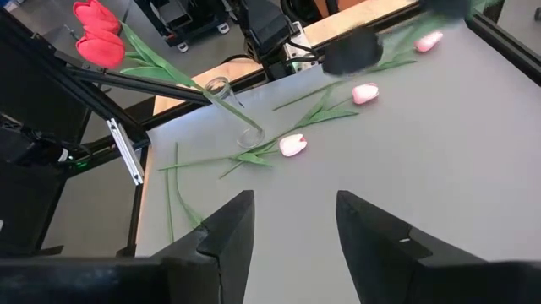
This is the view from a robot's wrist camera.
Moving sideways at a steady speed, the red tulip at pixel [100, 46] would exit the picture quickest by heading which way, right or left?

Left

If you rotated this photo by 180 degrees, would the pink tulip at pixel [293, 143] be the lower of the two, compared with the red tulip at pixel [100, 46]?

No

Suppose a depth-based mist overlay is applied to the picture. Which of the red tulip at pixel [100, 46] or the pink tulip at pixel [293, 143] would be hidden less by the mist?

The red tulip

Suppose a laser rangefinder on the camera measures both. Which reflection returns sooner, the red tulip at pixel [100, 46] or the pink tulip at pixel [293, 143]?

The red tulip

Trimming the image upward from its lower edge, which of the pink tulip at pixel [293, 143] or the red tulip at pixel [100, 46] is the last to be trimmed off?

The red tulip

